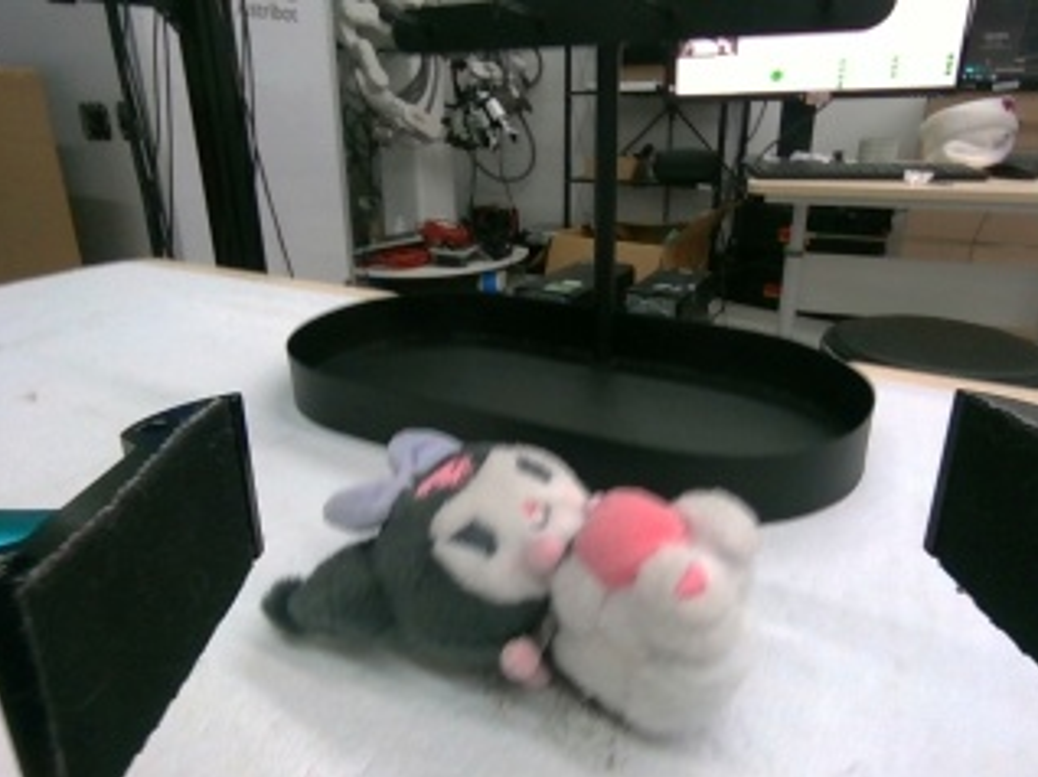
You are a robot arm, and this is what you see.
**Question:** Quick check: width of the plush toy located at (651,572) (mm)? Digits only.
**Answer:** 43

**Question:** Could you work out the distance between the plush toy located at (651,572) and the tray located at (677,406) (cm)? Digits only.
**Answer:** 21.1

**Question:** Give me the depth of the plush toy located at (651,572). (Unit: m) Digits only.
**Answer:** 0.160

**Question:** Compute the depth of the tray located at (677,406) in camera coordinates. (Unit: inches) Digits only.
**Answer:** 14.2

